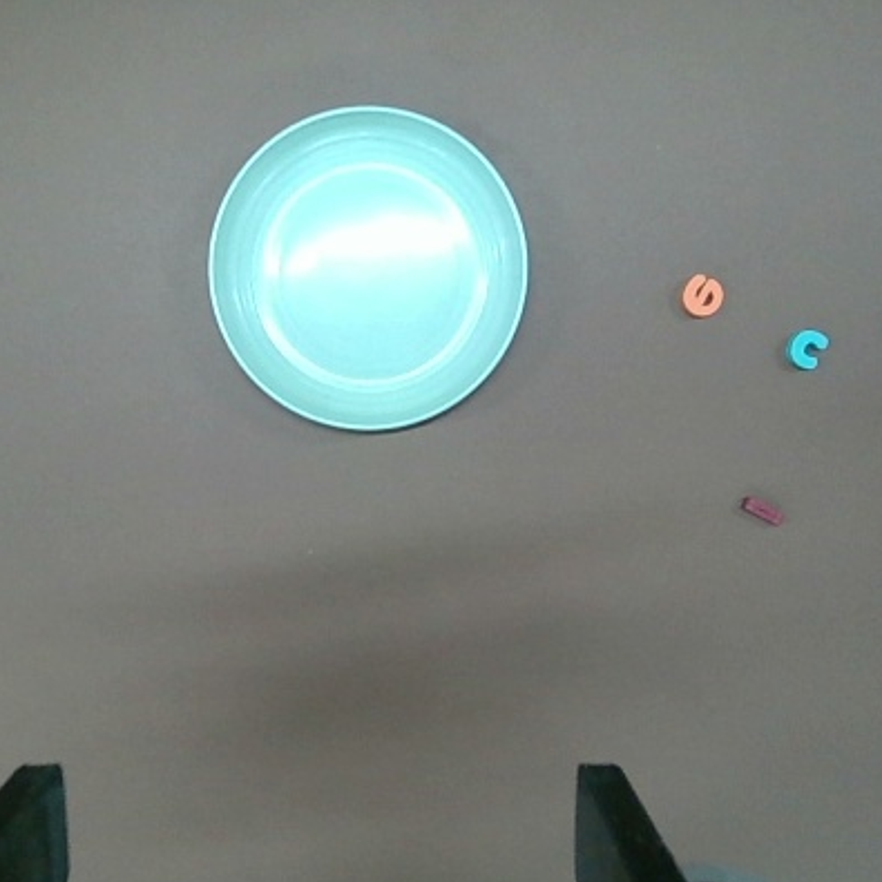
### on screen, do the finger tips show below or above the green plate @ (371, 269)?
Below

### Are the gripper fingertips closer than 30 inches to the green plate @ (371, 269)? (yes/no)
Yes

